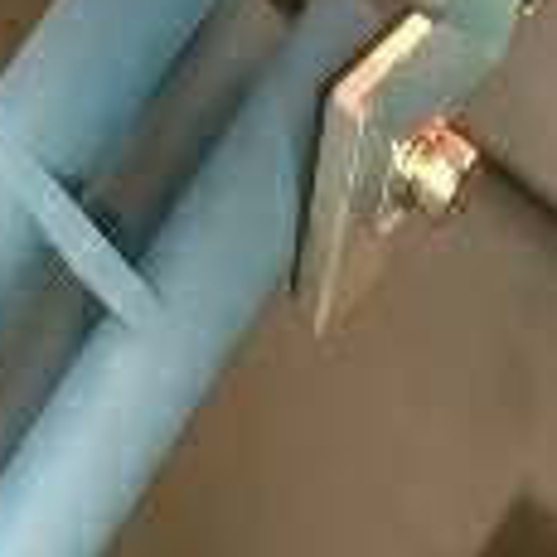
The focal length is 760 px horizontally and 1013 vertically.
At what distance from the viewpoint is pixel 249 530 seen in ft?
0.907

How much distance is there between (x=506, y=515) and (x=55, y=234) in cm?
20.1

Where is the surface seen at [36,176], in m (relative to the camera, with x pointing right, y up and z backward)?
(-0.037, 0.012, -0.114)

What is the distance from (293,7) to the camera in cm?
40.6

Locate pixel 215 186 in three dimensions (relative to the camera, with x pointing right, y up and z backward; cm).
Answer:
(-1.1, 1.1, -12.7)

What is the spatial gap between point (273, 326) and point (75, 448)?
205 mm

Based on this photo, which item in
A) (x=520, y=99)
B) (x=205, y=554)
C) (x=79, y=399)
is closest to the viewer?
(x=79, y=399)

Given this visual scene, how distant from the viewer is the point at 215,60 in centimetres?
14.2

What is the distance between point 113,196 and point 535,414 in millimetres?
229

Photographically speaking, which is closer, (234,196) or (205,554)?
(234,196)

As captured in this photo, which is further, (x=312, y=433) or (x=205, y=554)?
(x=312, y=433)

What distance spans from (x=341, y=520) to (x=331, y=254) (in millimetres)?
169

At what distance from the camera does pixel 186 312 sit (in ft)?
0.400

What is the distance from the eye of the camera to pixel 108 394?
11.7 centimetres

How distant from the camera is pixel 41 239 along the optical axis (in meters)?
0.119

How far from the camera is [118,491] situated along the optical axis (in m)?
0.119

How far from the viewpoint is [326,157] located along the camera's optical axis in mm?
126

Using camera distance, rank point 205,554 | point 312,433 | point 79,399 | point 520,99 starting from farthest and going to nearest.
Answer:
1. point 520,99
2. point 312,433
3. point 205,554
4. point 79,399

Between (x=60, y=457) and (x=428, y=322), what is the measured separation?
23.6cm

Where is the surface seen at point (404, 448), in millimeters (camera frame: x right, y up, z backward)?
(48, -50, -301)

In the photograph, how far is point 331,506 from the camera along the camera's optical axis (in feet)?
0.937

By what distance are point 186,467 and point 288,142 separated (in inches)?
6.82
